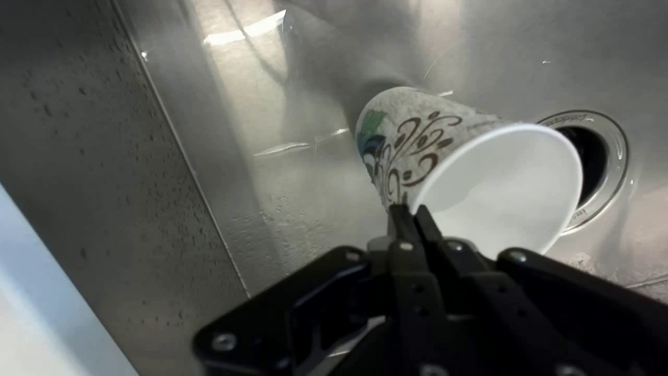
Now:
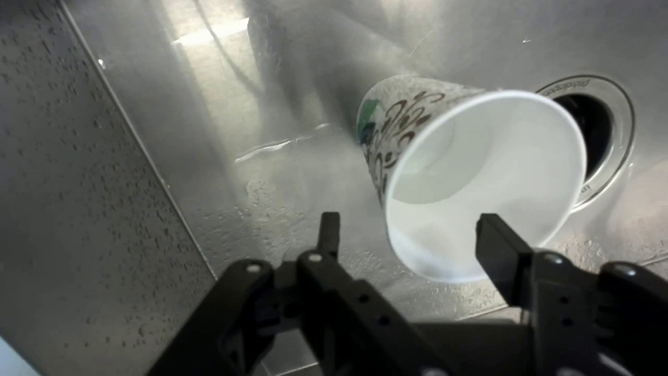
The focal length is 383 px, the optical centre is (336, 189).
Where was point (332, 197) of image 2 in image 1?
[346, 207]
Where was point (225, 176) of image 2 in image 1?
[253, 185]
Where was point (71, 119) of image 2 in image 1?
[134, 135]
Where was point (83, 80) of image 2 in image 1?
[142, 100]
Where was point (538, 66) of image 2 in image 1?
[539, 101]
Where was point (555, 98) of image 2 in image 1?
[557, 129]
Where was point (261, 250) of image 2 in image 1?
[279, 251]
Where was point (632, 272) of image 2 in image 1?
on the gripper
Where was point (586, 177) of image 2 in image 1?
[581, 202]
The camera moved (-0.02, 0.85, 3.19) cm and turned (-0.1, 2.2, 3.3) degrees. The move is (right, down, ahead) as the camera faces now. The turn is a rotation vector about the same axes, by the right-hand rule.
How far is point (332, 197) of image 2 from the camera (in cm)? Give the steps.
Match in image 1: (346, 207)
Lens distortion: small
With the camera's turn undone = (346, 207) rotated by (0.1, -2.2, -3.3) degrees = (332, 206)
Disparity in y = 206 - 197 = 9 px, too small to triangulate
Estimated depth ≈ 27.5 cm
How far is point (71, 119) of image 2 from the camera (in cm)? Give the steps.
Match in image 1: (134, 135)
Lens distortion: small
With the camera's turn undone = (134, 135) rotated by (0.1, -2.2, -3.3) degrees = (112, 146)
Disparity in x = 112 - 71 = 41 px
Pixels from centre = 112 - 336 = -224 px
Depth = (focal length * move right - pixels from centre * move ahead) / disparity = (383 * (-0.02) - (-224) * 3.19) / 41 = (-7.66 - (-714.56)) / 41 = 706.9 / 41 = 17.2 cm
